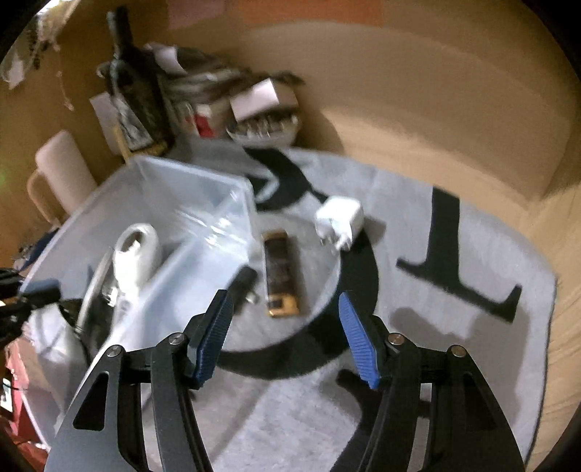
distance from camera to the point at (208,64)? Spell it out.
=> twenty-seven centimetres
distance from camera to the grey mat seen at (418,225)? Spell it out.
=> twenty-one centimetres
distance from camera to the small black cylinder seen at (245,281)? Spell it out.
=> eighteen centimetres
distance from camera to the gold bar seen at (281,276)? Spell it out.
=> eighteen centimetres
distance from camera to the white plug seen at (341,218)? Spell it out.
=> eighteen centimetres
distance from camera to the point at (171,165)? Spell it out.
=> seventeen centimetres
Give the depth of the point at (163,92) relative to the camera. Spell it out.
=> twenty-three centimetres
